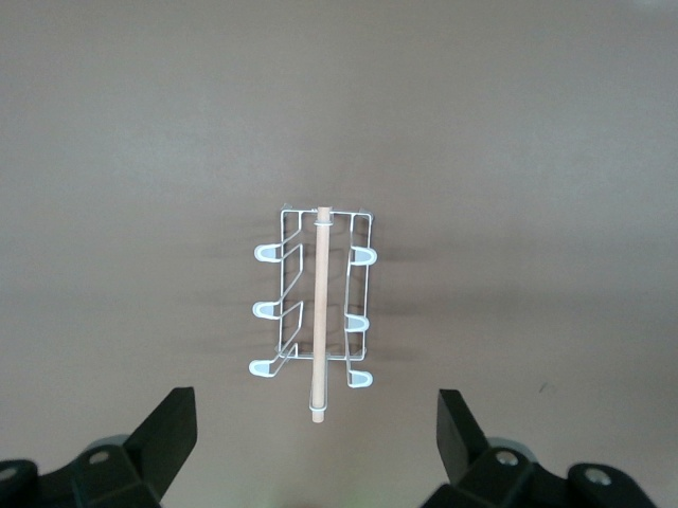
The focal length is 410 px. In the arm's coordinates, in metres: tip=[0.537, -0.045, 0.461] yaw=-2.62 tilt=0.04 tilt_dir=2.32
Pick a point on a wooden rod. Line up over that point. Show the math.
Wooden rod: at (323, 222)
Where the gripper would land: (333, 262)
Gap right in the image ≈ -0.007 m
Gap up in the image ≈ 0.066 m
Image right, in the arm's axes = (cos(yaw), sin(yaw)) = (cos(-2.62), sin(-2.62)) = (-0.867, -0.498)
Image up, in the arm's axes = (-sin(yaw), cos(yaw)) = (0.498, -0.867)
Move = gap right · image right + gap up · image up = -0.007 · (-0.867, -0.498) + 0.066 · (0.498, -0.867) = (0.039, -0.054) m
Target = tip + move = (0.537, -0.045) + (0.039, -0.054) = (0.576, -0.099) m
Distance to move = √(0.039² + (-0.054)²) = 0.067 m
Already lined up (within 0.02 m)? 0.067 ≥ 0.02, so no
